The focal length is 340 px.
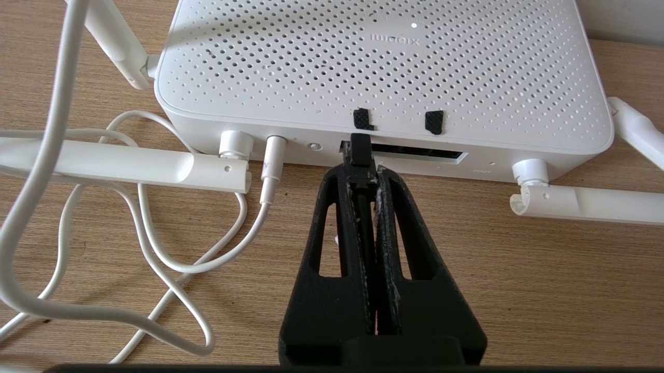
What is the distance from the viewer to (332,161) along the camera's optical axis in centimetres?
16.1

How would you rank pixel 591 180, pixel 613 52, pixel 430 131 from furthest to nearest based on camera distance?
pixel 613 52
pixel 591 180
pixel 430 131

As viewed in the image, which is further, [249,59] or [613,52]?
[613,52]

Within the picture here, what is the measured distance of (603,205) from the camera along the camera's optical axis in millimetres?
147

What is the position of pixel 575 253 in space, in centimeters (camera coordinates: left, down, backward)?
(-11.8, 3.0, -16.2)

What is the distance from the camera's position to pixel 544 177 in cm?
14.8

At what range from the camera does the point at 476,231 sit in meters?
0.162

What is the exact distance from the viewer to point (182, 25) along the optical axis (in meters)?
0.144

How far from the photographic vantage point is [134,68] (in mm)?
143

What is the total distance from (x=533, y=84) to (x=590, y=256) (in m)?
0.088

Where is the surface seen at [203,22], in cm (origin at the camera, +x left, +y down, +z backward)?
(5.5, -7.2, -14.5)

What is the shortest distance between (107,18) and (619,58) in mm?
299

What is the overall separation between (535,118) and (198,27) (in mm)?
149

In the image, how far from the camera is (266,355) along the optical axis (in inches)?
5.31

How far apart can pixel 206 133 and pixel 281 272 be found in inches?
2.64

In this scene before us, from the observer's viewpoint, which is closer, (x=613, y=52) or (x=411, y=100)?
(x=411, y=100)

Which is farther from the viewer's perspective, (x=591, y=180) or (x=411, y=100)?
(x=591, y=180)

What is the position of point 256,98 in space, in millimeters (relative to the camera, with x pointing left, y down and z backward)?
(30, -37, -136)

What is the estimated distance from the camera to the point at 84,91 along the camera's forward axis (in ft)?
0.552

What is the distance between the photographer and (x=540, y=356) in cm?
14.5

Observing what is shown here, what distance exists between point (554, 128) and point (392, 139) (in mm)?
71

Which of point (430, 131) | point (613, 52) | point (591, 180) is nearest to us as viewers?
point (430, 131)

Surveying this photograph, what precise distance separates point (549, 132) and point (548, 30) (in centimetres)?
5.6
